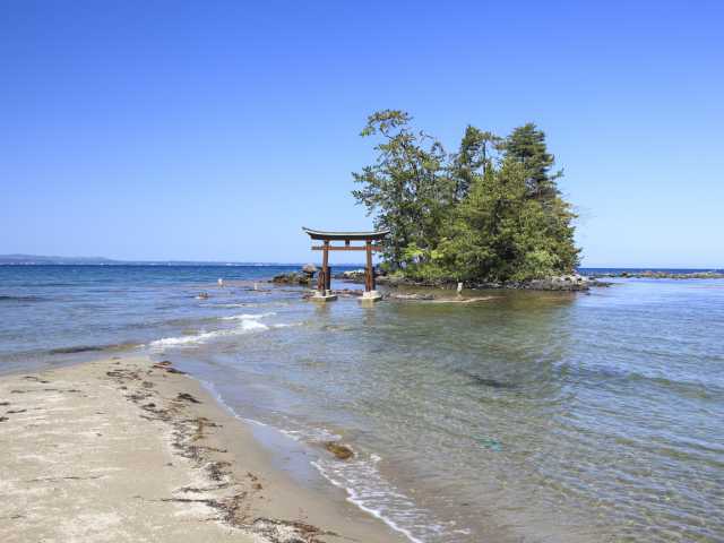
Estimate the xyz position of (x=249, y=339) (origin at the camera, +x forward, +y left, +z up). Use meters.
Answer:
(18.00, 4.32, -2.63)

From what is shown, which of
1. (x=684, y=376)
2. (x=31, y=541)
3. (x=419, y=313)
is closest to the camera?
(x=31, y=541)

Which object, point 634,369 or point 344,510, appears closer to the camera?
point 344,510

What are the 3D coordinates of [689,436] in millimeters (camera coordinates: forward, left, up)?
(7770, -5429, -2728)

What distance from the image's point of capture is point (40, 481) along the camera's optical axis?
16.2 ft

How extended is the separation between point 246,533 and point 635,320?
965 inches

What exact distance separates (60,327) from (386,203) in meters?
38.5

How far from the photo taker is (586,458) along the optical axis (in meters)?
6.85

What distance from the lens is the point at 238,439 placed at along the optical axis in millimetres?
7305

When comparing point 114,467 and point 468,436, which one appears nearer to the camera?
point 114,467

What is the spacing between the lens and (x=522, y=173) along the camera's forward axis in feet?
159

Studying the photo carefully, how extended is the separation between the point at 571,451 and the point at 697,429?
109 inches

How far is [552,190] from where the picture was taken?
60781mm

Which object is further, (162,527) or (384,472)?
(384,472)

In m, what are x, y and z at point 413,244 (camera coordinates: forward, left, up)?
(53.06, -5.83, 3.01)

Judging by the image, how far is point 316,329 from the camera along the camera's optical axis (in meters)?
20.8

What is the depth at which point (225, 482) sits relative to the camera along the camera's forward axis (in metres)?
5.41

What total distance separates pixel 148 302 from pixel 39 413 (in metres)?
28.5

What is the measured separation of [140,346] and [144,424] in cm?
992

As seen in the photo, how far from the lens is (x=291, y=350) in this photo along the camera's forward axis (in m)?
16.0

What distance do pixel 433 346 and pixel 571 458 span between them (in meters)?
9.52

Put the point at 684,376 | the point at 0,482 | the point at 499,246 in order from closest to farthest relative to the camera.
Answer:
1. the point at 0,482
2. the point at 684,376
3. the point at 499,246

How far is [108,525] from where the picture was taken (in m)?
4.10
